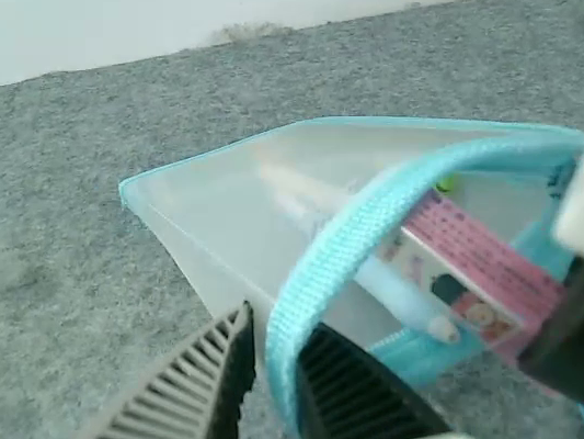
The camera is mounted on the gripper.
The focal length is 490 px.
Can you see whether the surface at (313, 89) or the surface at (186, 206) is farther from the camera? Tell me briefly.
That's the surface at (313, 89).

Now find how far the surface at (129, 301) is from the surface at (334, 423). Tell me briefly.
roughly 0.179 metres

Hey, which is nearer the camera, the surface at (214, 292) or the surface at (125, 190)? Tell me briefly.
The surface at (214, 292), by the look of it.

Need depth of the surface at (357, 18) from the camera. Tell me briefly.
It's roughly 0.426 metres from the lens.

